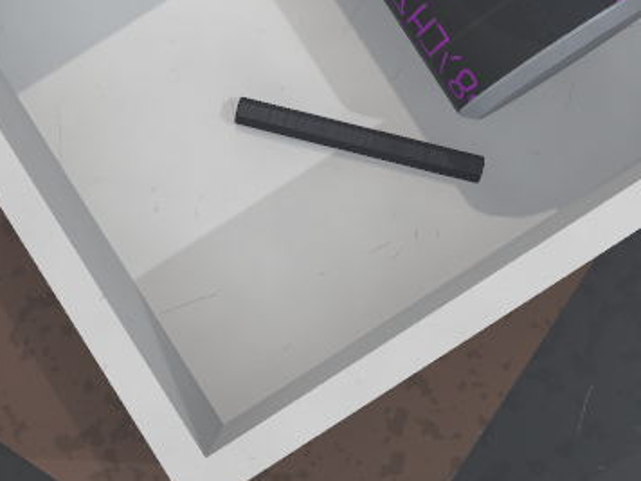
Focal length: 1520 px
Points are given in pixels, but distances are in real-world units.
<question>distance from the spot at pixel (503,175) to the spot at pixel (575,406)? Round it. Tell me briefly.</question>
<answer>Roughly 8cm in a straight line.</answer>
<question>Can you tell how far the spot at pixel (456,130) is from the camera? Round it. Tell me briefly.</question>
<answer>Its depth is about 49cm.</answer>
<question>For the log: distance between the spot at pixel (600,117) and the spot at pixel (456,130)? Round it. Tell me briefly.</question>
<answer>Around 5cm.</answer>
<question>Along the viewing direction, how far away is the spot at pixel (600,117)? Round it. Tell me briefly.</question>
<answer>49cm, roughly.</answer>
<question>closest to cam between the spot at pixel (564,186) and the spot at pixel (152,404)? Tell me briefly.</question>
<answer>Should be the spot at pixel (152,404).</answer>
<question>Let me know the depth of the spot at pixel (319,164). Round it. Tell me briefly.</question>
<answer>I'd say 49cm.</answer>
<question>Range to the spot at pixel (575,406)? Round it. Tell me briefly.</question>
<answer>It's 49cm away.</answer>
